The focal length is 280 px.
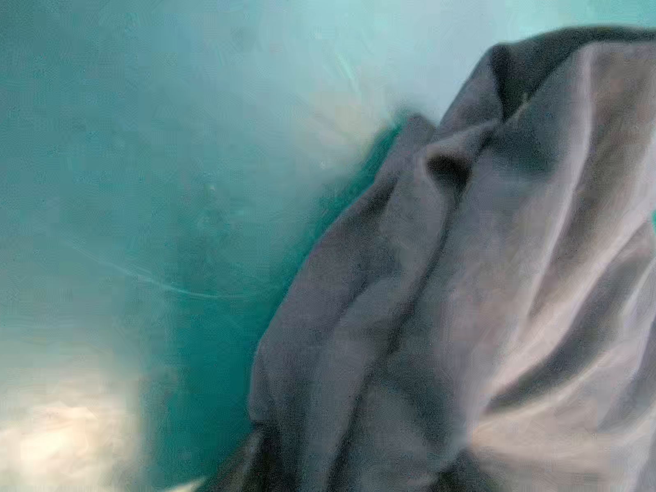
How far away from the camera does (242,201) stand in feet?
0.28

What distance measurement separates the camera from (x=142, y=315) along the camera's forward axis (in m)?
0.08

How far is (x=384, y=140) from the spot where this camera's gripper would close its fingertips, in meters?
0.09

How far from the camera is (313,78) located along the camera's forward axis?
89mm

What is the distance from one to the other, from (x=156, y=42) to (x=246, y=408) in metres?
0.10

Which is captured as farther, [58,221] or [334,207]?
[334,207]

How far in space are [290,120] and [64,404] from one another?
0.10m

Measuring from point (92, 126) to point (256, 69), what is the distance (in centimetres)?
4.3

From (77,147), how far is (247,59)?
0.156ft

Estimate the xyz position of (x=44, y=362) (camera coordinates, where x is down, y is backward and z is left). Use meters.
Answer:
(0.028, -0.074, 0.072)

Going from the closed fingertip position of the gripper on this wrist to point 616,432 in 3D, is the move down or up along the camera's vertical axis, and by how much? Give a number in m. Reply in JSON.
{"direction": "down", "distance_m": 0.021}

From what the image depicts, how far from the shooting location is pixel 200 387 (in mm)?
89

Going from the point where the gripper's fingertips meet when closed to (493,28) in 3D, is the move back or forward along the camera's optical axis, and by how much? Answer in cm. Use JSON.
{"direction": "forward", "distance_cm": 1.9}

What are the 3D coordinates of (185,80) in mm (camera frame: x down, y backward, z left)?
(-41, -77, 38)

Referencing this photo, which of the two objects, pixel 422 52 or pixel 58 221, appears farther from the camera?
pixel 422 52

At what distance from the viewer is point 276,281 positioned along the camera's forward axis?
0.09 metres

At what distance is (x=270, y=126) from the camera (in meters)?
0.09

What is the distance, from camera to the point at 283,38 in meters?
0.08

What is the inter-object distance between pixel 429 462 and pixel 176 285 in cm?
7.9

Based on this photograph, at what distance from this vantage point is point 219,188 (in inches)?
3.30

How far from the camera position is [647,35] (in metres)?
0.06

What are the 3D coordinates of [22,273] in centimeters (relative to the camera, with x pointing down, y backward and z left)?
(0.6, -6.9, 7.2)

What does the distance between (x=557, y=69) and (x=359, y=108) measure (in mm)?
54

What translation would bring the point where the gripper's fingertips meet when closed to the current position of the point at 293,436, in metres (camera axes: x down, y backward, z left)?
(-0.004, 0.016, 0.015)

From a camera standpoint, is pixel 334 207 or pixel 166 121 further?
pixel 334 207
